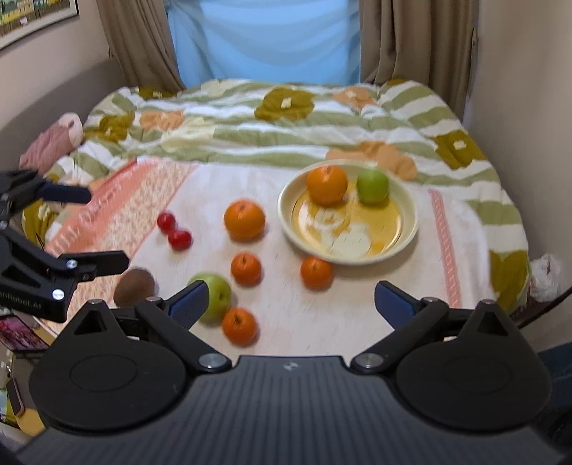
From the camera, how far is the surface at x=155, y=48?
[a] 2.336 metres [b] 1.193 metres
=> b
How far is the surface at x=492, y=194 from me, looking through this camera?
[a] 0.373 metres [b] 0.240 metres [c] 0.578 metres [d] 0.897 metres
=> c
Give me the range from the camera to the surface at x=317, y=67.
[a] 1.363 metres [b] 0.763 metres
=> a
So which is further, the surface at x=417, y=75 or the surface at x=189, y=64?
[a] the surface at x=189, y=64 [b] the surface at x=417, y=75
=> a
